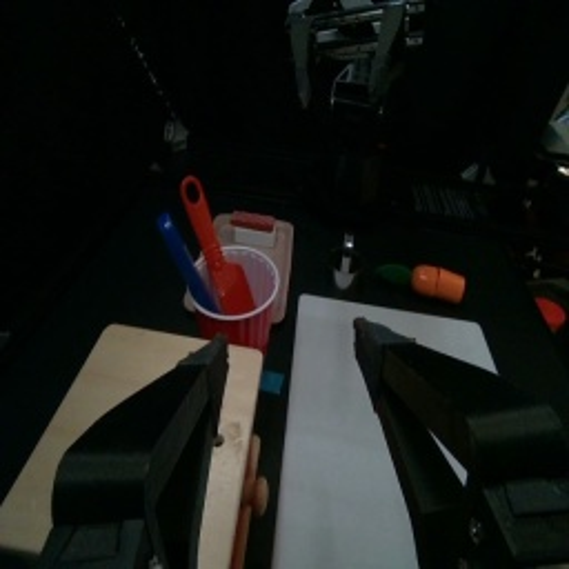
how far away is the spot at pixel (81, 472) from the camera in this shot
0.070 metres

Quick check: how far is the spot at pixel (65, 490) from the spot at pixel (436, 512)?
0.095 metres

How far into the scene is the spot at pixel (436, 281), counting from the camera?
0.492 metres

